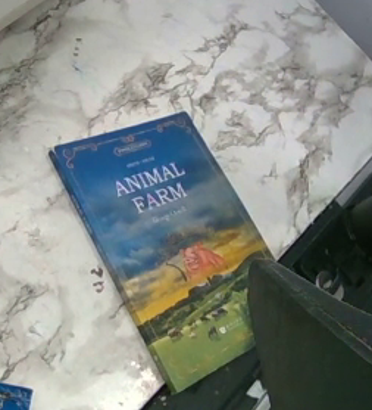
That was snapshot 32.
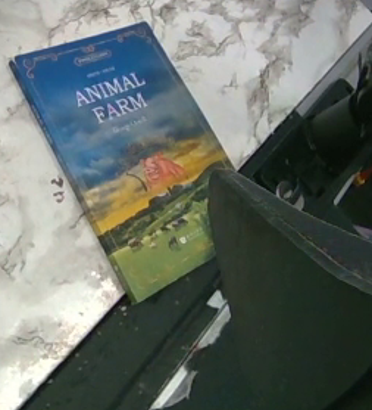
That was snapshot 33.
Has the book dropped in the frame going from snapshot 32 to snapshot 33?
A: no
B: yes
A
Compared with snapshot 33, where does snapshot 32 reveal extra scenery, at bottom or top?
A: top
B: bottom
A
